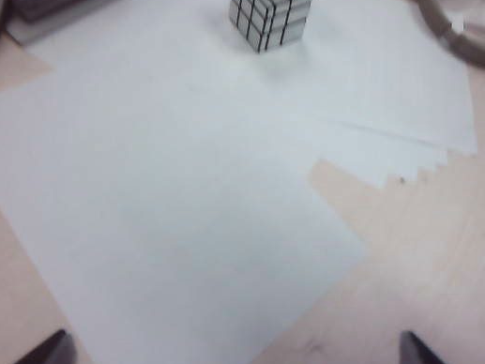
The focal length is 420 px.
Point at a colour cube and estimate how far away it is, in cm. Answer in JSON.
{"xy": [270, 4], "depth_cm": 39.8}
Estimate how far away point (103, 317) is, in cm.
29.4
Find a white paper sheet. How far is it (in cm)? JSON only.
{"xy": [174, 229], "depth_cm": 33.4}
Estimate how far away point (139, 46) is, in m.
0.417
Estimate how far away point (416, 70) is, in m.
0.477
